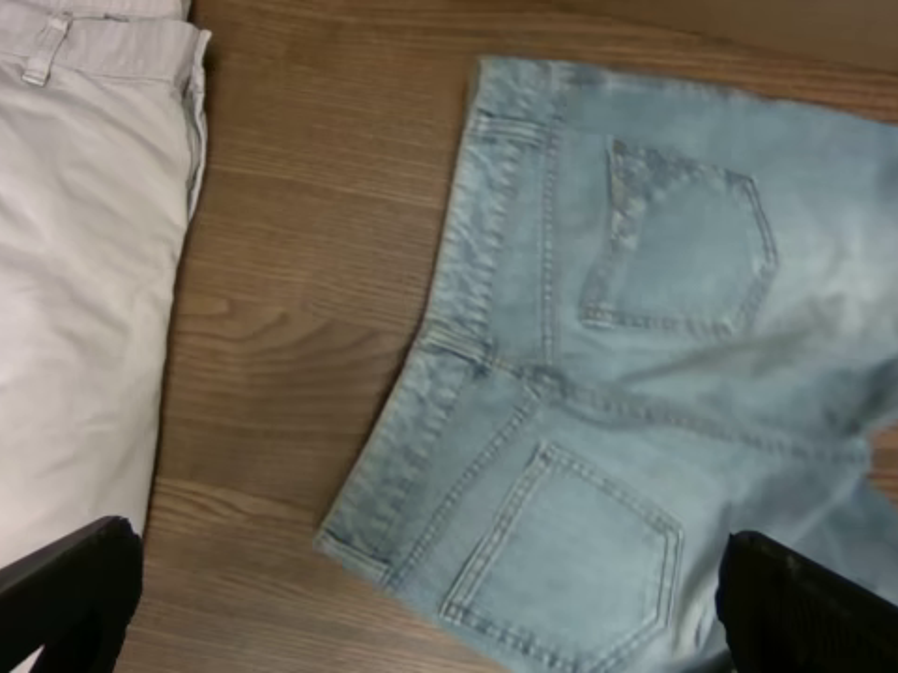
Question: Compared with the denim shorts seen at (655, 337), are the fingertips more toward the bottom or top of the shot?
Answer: bottom

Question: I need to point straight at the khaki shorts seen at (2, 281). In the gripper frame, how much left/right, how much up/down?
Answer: 25.5 centimetres left, then 5.4 centimetres down

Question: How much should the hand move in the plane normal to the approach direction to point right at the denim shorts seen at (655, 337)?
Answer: 15.2 centimetres right, then 11.0 centimetres down

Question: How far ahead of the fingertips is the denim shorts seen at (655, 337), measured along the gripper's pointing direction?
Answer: 30.4 centimetres

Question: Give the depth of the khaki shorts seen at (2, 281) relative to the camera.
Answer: 35.5 centimetres

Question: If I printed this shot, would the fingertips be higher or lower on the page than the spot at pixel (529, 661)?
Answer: higher

